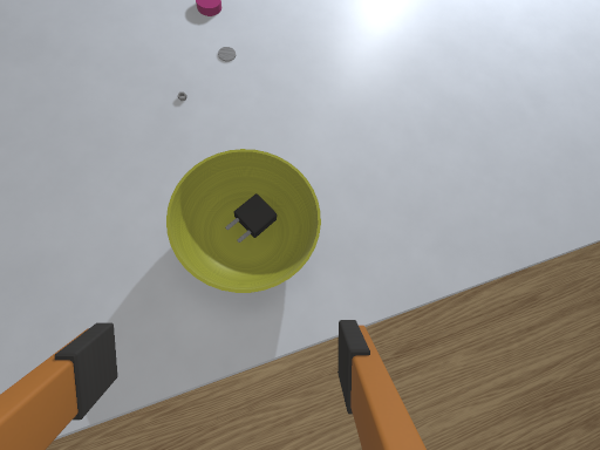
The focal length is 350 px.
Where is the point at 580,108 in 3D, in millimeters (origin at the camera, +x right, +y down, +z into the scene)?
(411, -171, 508)

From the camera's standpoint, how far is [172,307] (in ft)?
1.161

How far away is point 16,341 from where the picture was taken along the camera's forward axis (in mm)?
328

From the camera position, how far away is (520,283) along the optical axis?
1.426 meters

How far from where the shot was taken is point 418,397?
1.237m

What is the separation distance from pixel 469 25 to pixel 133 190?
1.787 ft

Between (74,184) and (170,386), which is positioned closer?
(170,386)

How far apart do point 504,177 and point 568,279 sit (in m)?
1.354

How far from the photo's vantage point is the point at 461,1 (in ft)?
1.809

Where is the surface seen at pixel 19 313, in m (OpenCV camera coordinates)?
(-0.272, 0.086, 0.336)

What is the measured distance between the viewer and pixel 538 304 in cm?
140.5

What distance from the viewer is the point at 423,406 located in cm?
123.0

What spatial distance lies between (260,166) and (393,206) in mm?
167

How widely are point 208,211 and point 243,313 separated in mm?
116

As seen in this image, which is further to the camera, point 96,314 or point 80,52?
point 80,52

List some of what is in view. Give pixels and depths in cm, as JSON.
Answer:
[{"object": "coin", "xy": [226, 54], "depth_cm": 46.1}, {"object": "cap", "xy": [209, 7], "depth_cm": 47.0}, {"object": "bowl", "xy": [213, 212], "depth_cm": 38.3}, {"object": "plug", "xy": [253, 217], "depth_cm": 36.6}]

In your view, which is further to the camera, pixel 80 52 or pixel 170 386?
pixel 80 52

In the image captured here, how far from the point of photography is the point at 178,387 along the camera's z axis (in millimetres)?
331
